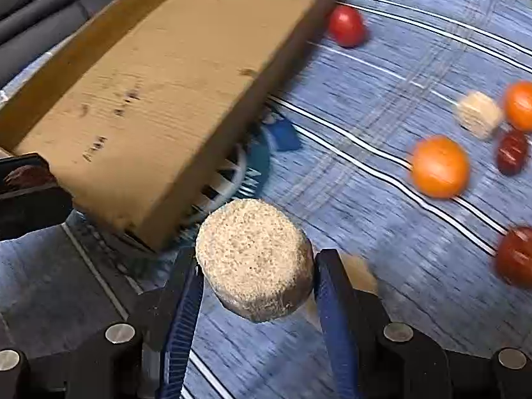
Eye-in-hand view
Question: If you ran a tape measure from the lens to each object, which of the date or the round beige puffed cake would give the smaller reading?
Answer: the round beige puffed cake

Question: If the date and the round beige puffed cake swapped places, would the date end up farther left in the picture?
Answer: no

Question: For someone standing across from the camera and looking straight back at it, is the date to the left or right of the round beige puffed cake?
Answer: right

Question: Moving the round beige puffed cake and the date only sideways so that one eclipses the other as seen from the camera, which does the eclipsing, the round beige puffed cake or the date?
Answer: the round beige puffed cake

